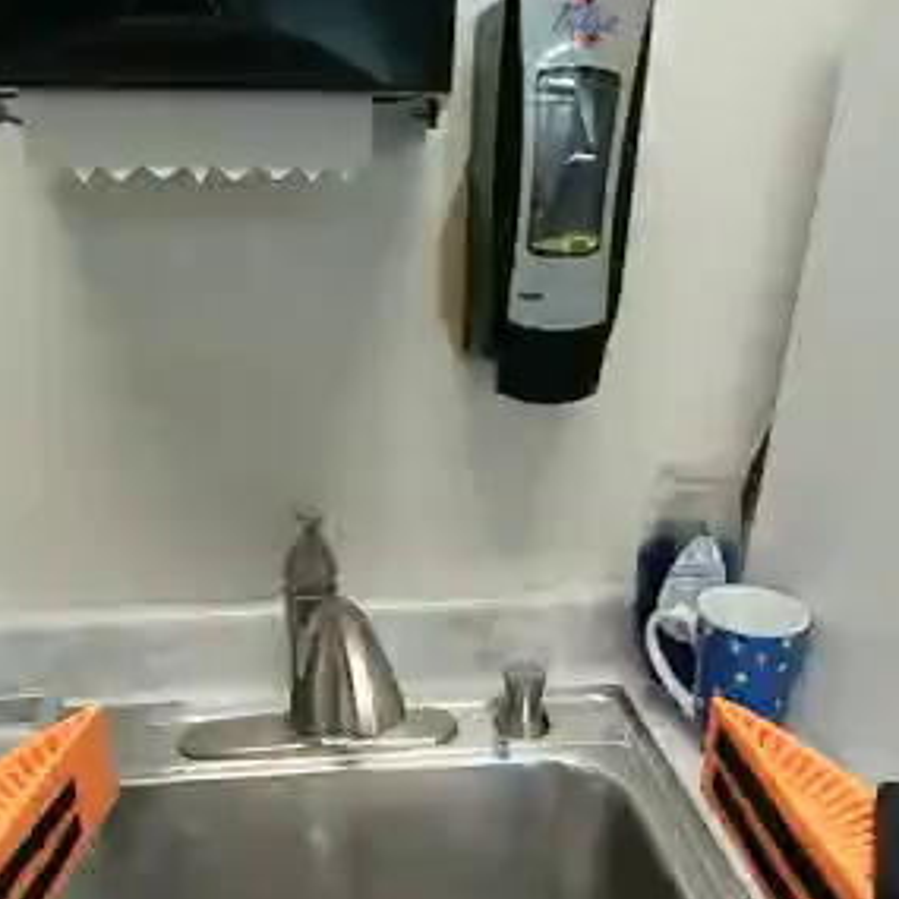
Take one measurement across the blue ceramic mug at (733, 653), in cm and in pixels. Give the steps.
Physical size ≈ 13.8 cm
Edge pixels: (652, 657), (806, 650)
Size in pixels = sqrt((806 - 652)^2 + (657 - 650)^2) = 154 px
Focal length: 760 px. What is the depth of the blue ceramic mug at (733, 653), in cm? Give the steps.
Depth = focal length * physical size / size in pixels = 760 * 13.8 / 154 = 68.1 cm
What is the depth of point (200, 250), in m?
0.63
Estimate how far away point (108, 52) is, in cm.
39.2
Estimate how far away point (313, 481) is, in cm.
72.8
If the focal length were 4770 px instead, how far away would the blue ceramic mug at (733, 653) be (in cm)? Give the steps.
Depth = focal length * physical size / size in pixels = 4770 * 13.8 / 154 = 427.4 cm
